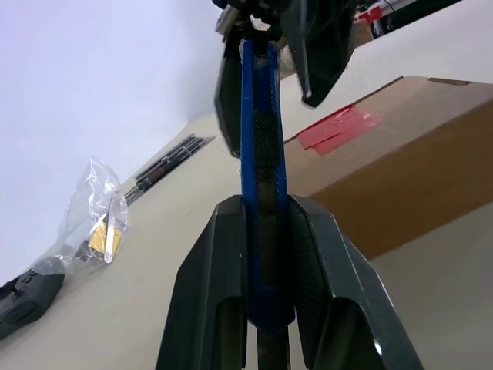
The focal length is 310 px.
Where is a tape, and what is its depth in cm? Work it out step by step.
Location: (334, 127)
Opposite edges: (304, 148), (368, 113)
Apparent span = √((368 − 304)² + (148 − 113)²) = 73 px
Physical span ≈ 5.3 cm
Distance from the camera = focal length × physical span ÷ apparent span = 310 × 5.3 ÷ 73 = 22.5 cm
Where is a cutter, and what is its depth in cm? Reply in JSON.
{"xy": [257, 155], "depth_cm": 9.7}
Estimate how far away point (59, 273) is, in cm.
42.1
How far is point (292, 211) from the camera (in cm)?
8.4
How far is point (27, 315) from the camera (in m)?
0.368
